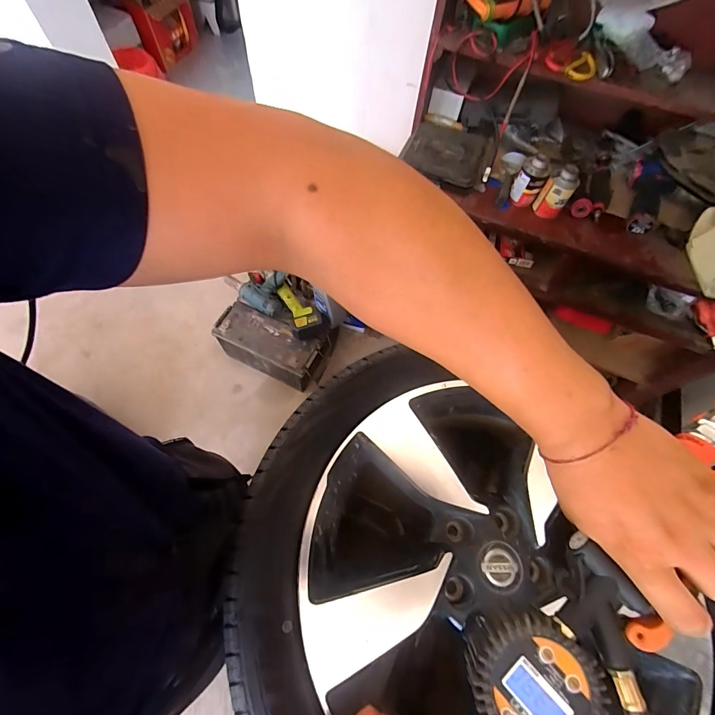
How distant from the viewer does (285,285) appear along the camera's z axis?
138.2 centimetres

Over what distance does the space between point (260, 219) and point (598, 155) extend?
110.7cm

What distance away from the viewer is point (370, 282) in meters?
0.195

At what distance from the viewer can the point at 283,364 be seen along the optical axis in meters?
1.312

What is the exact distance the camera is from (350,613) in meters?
0.407

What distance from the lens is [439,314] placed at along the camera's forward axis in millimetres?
206

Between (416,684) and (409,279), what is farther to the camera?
(416,684)

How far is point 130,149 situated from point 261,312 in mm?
1292

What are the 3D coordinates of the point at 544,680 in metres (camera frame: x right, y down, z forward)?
(0.113, 0.194, 0.216)

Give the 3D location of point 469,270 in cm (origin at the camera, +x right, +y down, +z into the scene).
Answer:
(6.1, -4.7, 19.6)

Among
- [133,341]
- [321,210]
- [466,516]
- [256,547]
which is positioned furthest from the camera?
[133,341]

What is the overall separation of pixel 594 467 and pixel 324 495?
1.056ft

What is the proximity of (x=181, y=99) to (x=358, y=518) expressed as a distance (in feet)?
2.020

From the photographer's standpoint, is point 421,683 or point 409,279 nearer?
point 409,279

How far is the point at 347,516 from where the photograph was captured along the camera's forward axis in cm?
61.5

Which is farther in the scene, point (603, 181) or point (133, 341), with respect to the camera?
point (133, 341)

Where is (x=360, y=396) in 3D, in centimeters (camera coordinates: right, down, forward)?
(0.5, 5.5, 51.3)

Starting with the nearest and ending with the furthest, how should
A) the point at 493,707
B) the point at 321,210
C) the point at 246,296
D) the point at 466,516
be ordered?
1. the point at 321,210
2. the point at 493,707
3. the point at 466,516
4. the point at 246,296

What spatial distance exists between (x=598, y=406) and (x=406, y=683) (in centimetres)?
57.3

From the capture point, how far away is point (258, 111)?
0.544ft

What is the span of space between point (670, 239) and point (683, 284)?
12.5cm

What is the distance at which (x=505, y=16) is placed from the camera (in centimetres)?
75.7

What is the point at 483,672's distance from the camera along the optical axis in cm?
21.9
